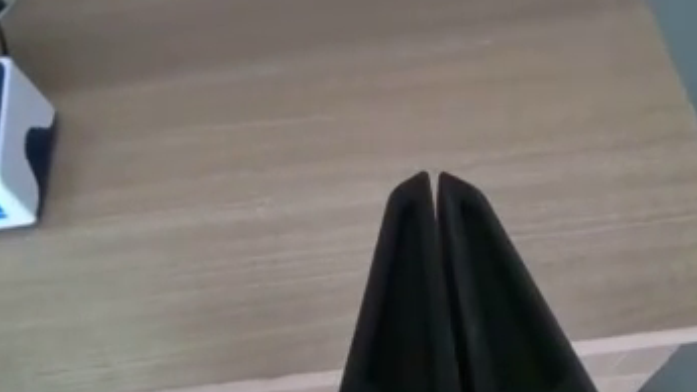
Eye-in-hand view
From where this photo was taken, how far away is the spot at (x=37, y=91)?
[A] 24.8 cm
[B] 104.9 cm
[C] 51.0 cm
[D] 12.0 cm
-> [C]
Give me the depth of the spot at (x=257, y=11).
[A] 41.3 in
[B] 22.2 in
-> [B]
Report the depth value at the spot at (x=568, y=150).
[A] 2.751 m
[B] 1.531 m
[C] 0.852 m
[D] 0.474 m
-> [D]
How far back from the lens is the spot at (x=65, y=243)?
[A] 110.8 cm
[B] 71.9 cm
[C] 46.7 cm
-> [C]
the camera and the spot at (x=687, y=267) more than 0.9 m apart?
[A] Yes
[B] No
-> [B]
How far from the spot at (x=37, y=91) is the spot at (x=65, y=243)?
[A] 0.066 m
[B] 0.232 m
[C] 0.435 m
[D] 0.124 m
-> [D]
